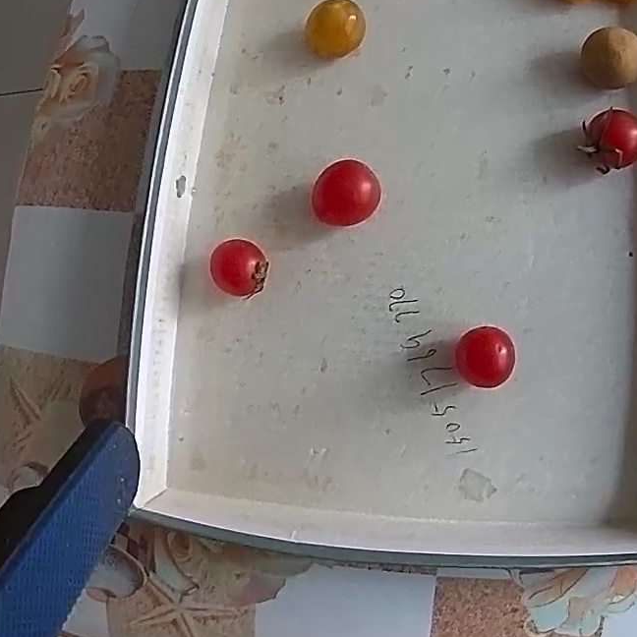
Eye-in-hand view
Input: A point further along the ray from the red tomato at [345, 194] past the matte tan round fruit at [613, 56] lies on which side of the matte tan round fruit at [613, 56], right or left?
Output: right
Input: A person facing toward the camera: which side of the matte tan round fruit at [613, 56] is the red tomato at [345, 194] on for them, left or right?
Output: right
